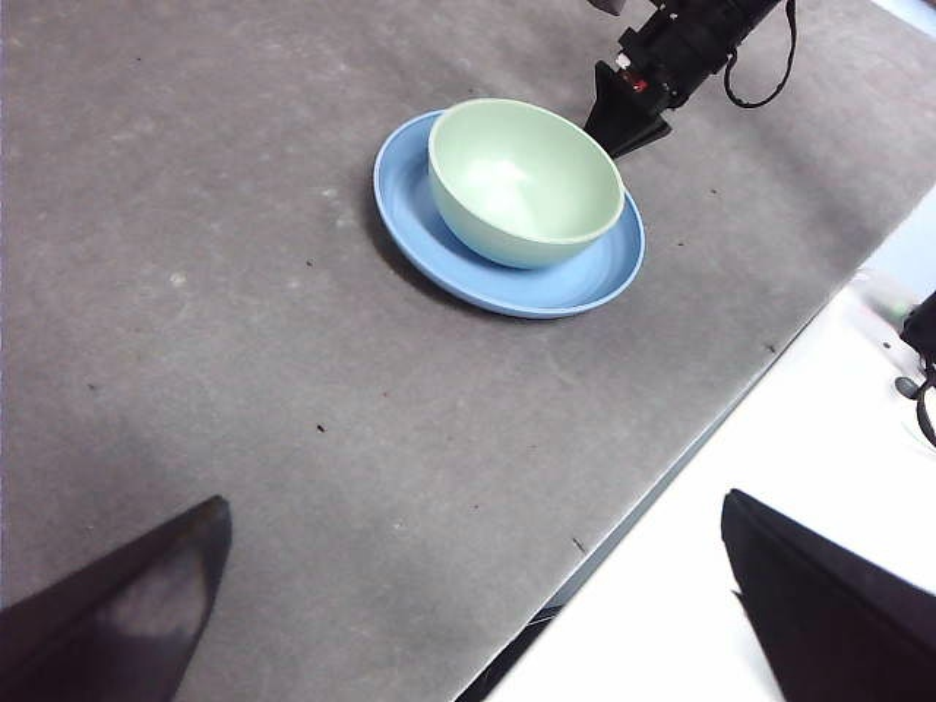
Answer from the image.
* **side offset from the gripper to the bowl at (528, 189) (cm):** 3.7 right
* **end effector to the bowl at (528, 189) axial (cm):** 42.1
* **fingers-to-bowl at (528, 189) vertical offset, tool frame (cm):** 0.9 up
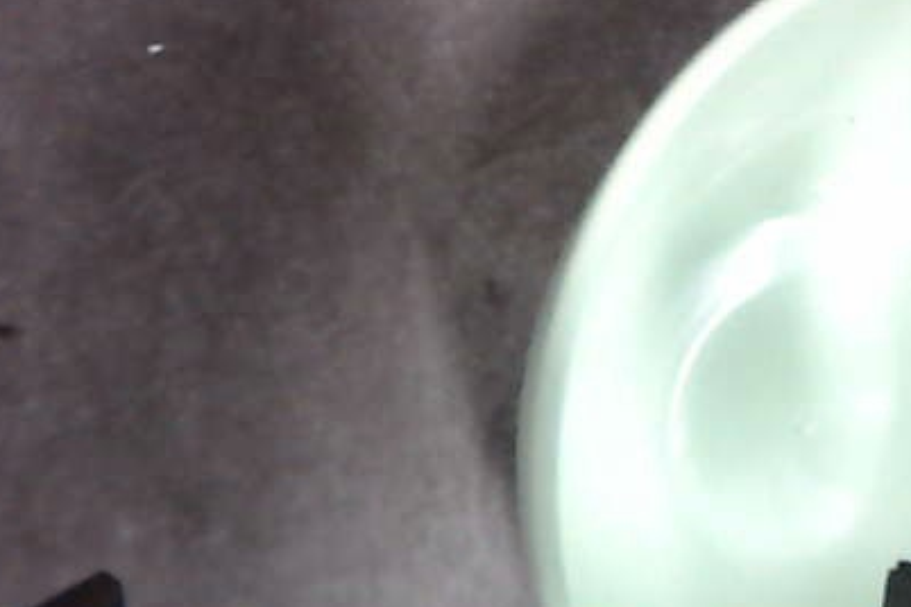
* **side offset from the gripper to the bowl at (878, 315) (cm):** 6.3 right
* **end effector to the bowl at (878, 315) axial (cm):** 6.5
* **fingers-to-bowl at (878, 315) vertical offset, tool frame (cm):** 1.4 up
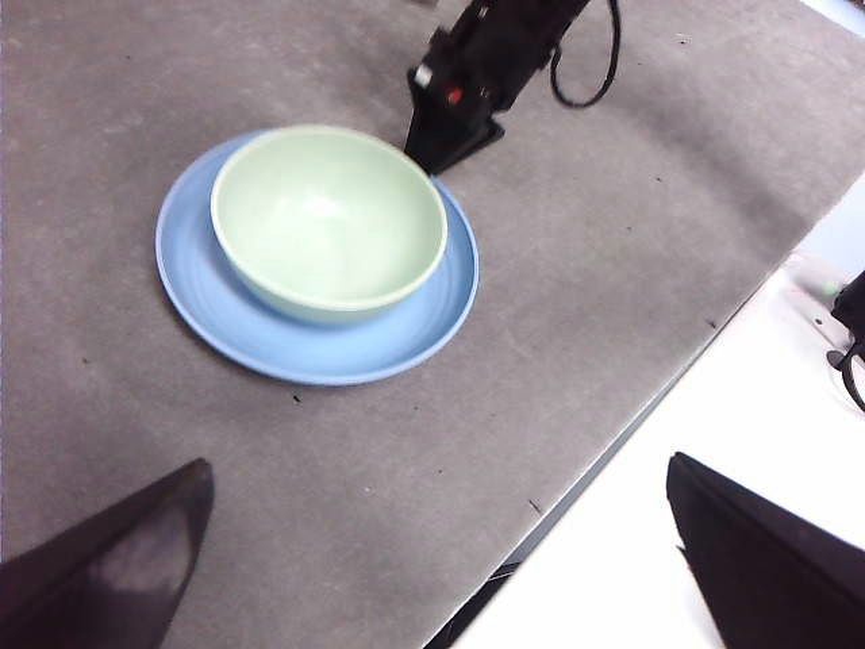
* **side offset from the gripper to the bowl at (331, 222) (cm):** 8.1 left
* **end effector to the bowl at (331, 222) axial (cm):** 33.3
